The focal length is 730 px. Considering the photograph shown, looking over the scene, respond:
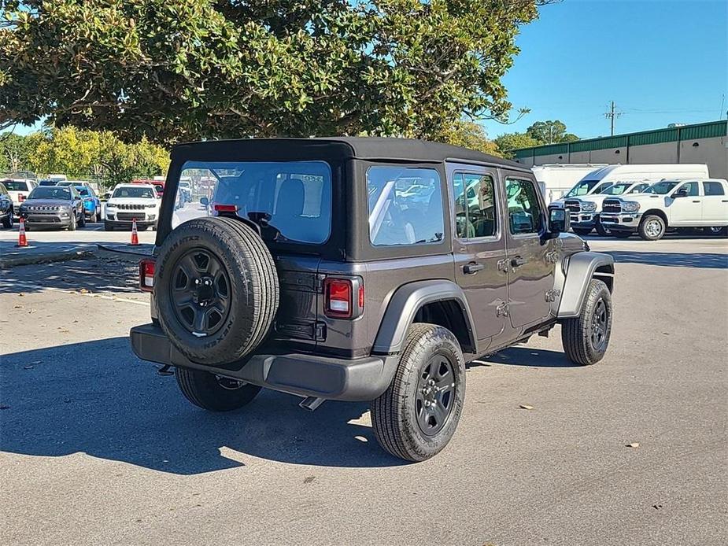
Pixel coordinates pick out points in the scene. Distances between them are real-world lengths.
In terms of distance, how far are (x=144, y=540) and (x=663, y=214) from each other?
22.1 meters

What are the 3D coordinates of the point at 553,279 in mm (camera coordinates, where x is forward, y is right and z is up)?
(6512, 1689, -60)

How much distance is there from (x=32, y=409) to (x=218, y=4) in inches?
278

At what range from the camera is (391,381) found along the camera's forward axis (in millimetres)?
4355

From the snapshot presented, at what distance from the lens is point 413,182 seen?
4.76 metres

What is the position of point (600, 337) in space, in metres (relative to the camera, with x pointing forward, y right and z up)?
(7.25, 2.34, -0.64)

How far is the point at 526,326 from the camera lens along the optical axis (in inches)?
236

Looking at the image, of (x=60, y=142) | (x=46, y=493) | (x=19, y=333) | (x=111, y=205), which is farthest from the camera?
(x=60, y=142)

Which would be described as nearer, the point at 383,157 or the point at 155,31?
the point at 383,157

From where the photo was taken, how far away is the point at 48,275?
1294 cm

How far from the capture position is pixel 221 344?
418 cm

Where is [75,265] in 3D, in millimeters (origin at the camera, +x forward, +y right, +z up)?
(14344, -5665, 147)

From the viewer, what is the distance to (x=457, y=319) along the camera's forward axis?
5008mm

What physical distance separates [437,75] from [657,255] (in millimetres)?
9780

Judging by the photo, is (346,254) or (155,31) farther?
(155,31)

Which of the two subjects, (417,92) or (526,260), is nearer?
(526,260)

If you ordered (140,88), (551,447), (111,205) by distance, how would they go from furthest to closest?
(111,205) → (140,88) → (551,447)

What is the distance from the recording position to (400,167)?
15.2 ft

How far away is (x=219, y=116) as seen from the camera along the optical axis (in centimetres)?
1101

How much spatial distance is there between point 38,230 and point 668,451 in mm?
23113

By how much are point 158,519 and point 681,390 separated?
4499 mm

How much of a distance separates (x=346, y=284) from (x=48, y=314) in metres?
6.63

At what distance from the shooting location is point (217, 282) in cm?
426
